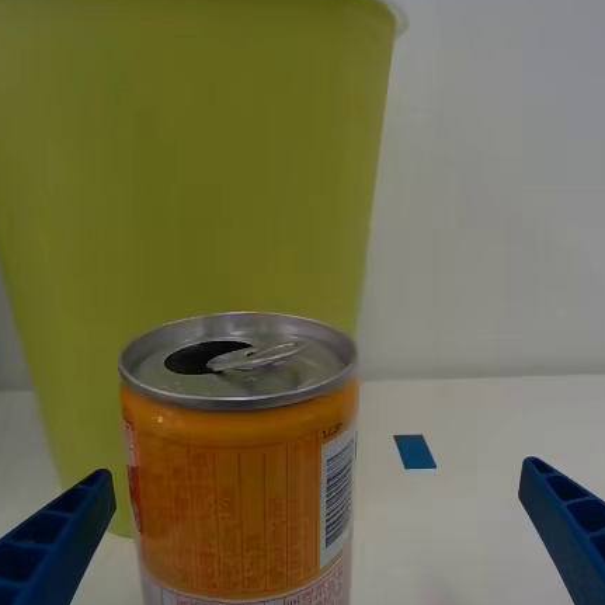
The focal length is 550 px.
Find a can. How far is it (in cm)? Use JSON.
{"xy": [239, 529], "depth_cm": 10.6}
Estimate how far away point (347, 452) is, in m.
0.117
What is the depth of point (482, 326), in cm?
42.5
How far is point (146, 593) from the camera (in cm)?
12.3
